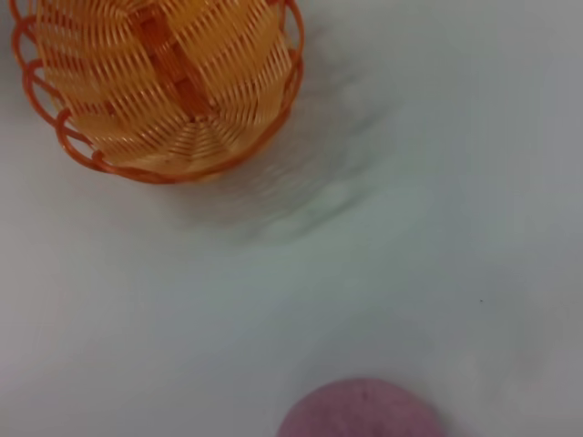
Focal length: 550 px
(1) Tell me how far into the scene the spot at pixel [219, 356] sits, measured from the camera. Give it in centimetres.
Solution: Approximately 24.4 centimetres.
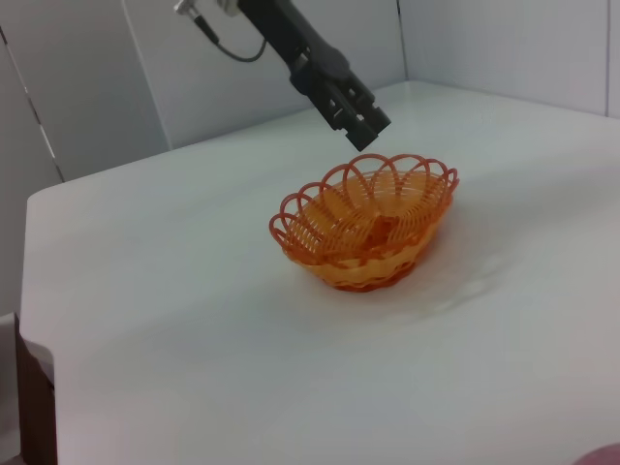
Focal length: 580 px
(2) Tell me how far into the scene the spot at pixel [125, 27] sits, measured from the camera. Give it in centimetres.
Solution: Approximately 81.1 centimetres.
